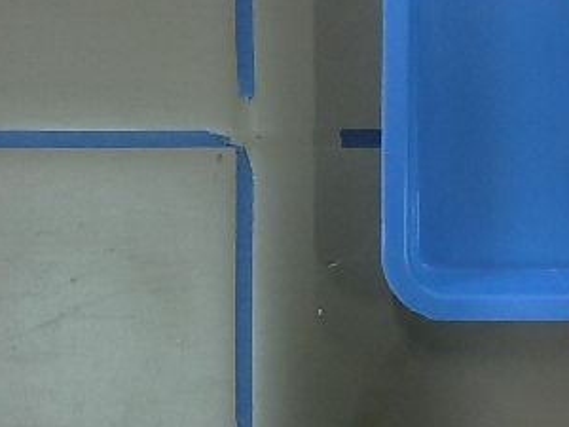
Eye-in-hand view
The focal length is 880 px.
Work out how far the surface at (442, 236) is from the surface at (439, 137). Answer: Around 5.8 centimetres.
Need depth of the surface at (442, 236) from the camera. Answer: Around 52.0 centimetres.
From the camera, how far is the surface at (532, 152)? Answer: Around 51.7 centimetres.
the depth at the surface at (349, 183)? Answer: Around 51.7 centimetres.
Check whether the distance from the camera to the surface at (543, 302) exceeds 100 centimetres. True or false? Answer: False.
